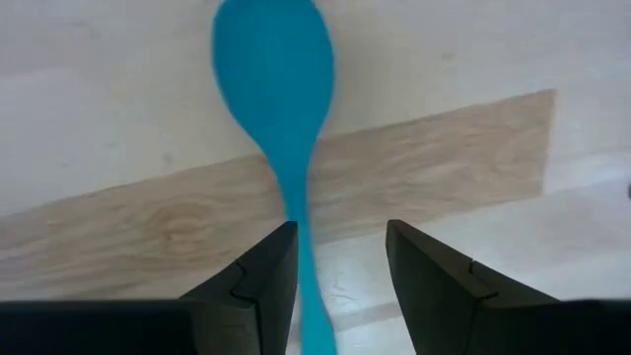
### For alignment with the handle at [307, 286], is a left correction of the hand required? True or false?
True

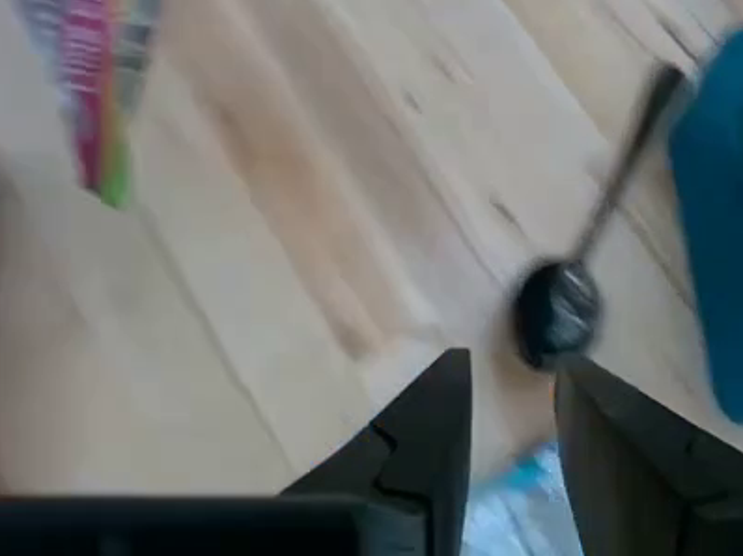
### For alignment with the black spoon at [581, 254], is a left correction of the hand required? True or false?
False

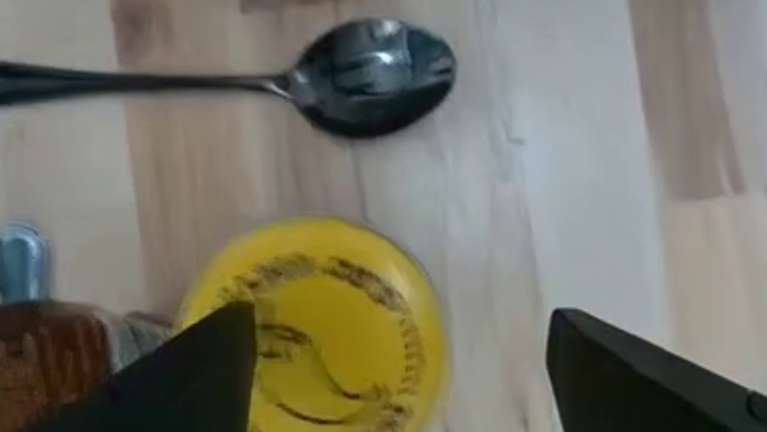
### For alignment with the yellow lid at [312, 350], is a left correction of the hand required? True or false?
True

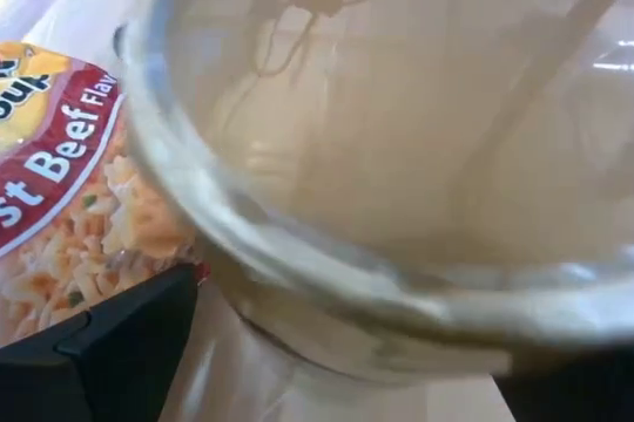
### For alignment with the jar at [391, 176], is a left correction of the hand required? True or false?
False

